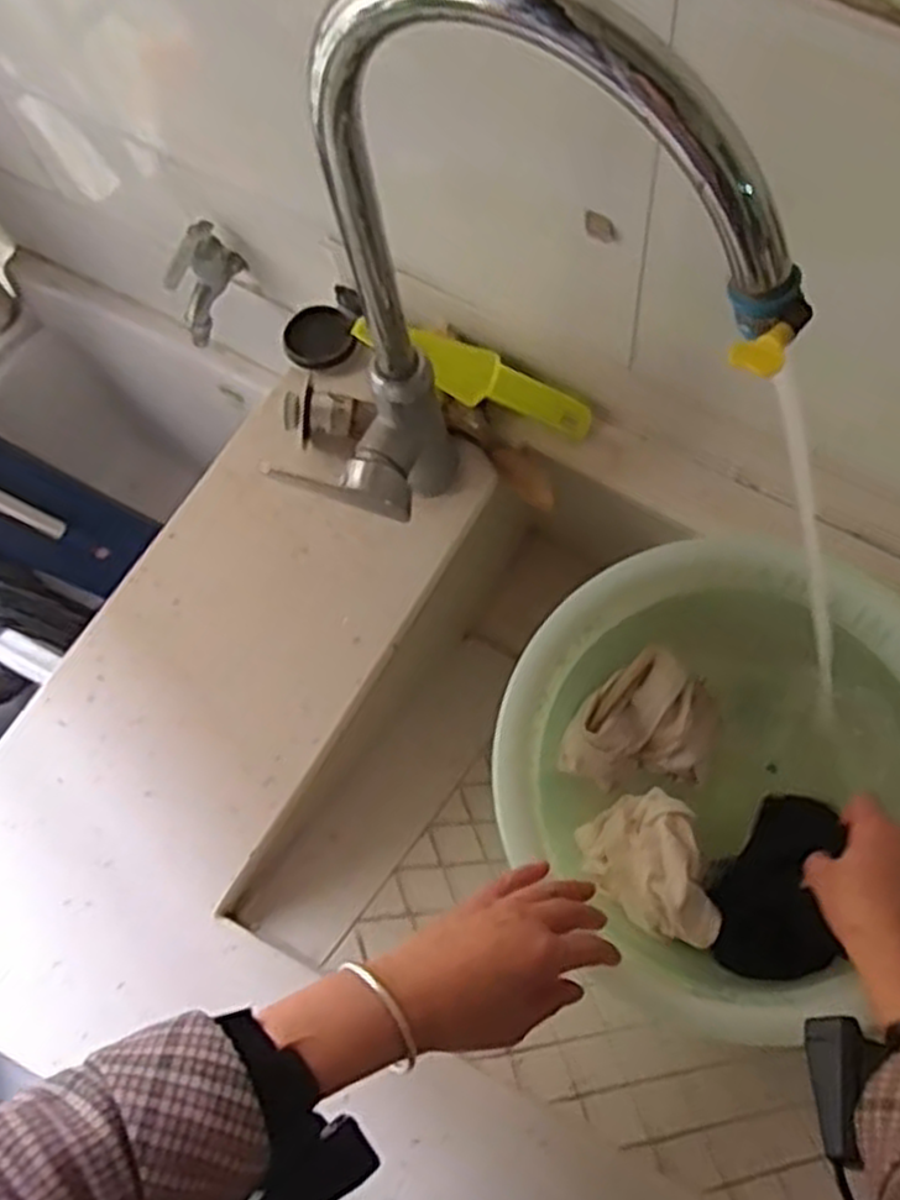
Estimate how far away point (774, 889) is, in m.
0.577
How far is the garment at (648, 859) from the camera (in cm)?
63.2
